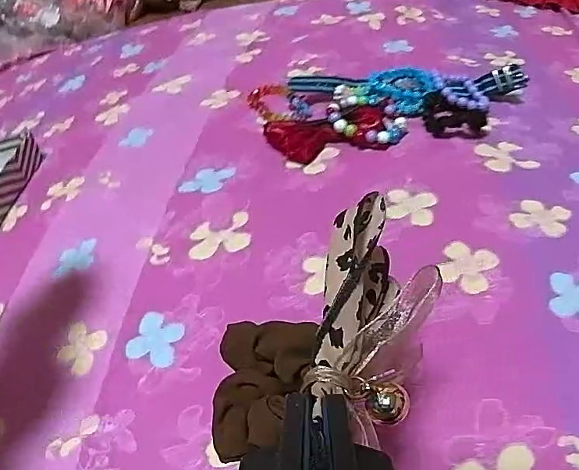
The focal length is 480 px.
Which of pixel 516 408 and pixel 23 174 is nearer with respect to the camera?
pixel 516 408

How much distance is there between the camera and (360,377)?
0.141 metres

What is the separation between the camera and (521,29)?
1.792 ft

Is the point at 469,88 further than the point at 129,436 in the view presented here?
Yes

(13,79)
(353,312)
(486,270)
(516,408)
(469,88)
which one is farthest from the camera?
(13,79)

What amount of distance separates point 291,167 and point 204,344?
0.554 feet

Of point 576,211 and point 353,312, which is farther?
point 576,211

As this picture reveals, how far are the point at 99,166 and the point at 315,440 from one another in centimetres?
41.0

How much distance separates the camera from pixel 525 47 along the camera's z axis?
0.502 metres

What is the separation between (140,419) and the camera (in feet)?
0.787

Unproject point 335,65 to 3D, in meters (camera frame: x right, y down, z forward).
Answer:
(0.050, -0.191, 0.513)

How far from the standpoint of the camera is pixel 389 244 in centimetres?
30.3

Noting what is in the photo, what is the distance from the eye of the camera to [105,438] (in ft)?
0.768

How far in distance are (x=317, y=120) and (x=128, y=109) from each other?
248 millimetres

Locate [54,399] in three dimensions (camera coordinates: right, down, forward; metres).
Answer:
(-0.146, 0.097, 0.257)

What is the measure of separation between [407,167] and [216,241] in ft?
0.504

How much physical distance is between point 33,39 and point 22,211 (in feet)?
2.406

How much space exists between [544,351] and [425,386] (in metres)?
0.069

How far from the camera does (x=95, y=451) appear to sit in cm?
22.8

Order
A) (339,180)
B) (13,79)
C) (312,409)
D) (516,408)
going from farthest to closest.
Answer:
(13,79)
(339,180)
(516,408)
(312,409)

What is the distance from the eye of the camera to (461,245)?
292 mm

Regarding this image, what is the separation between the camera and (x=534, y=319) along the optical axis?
0.242 m

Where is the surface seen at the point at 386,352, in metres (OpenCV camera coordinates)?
(0.031, 0.037, 0.147)
